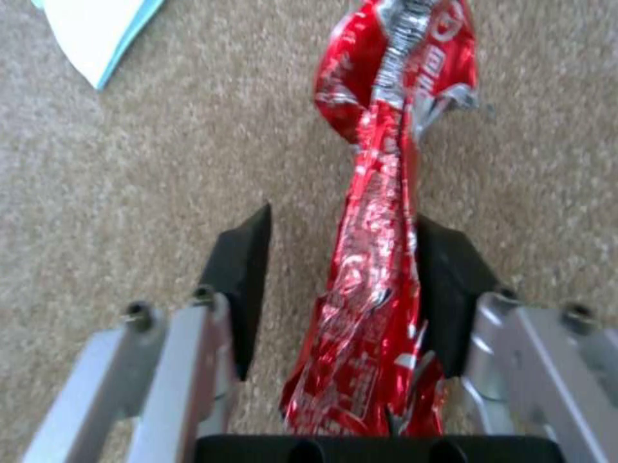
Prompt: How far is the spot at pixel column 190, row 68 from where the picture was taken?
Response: 15.7 centimetres

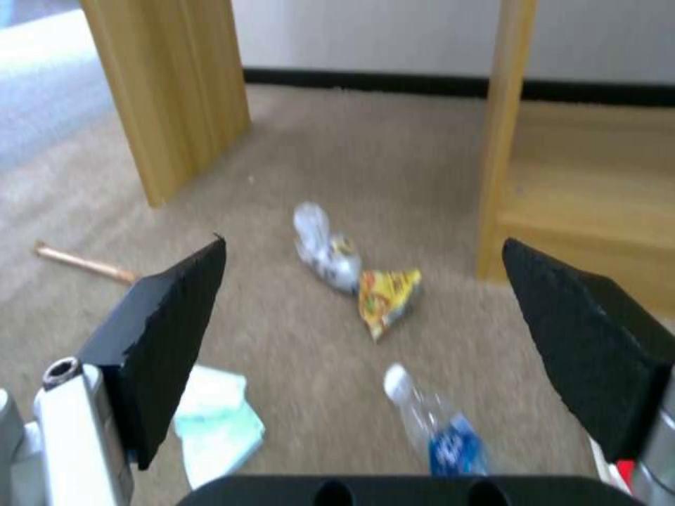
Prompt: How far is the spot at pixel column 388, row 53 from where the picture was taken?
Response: 103.8 centimetres

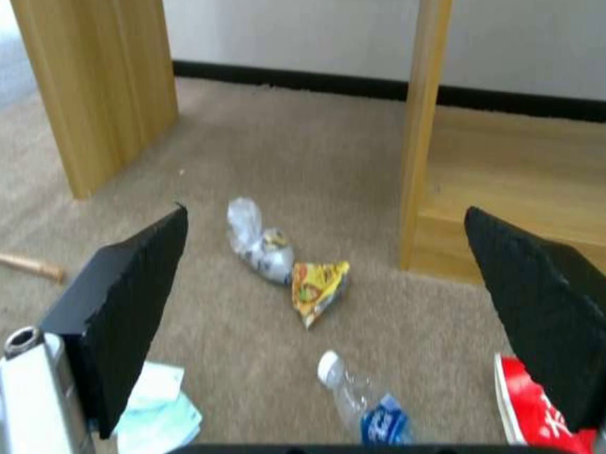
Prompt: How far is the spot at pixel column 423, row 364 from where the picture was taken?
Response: 45.5 centimetres

